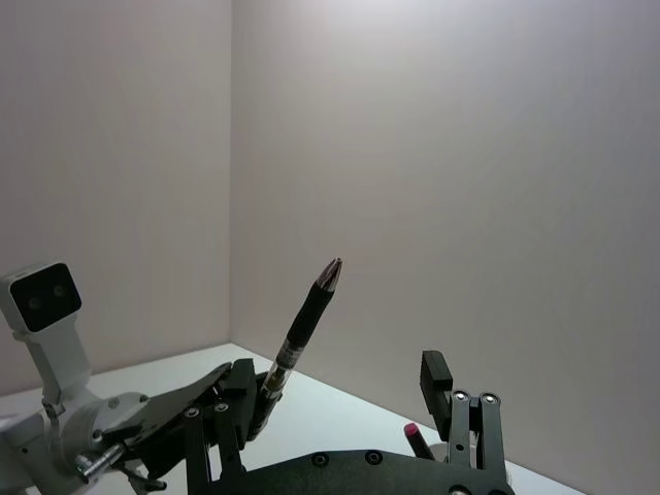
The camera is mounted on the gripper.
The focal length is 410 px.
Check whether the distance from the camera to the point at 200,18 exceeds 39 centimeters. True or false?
true
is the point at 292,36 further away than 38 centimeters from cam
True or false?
true
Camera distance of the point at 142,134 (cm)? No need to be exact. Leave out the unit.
77
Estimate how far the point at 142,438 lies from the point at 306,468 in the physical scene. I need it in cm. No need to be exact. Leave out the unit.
21
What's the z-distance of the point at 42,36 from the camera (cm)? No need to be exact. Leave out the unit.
64
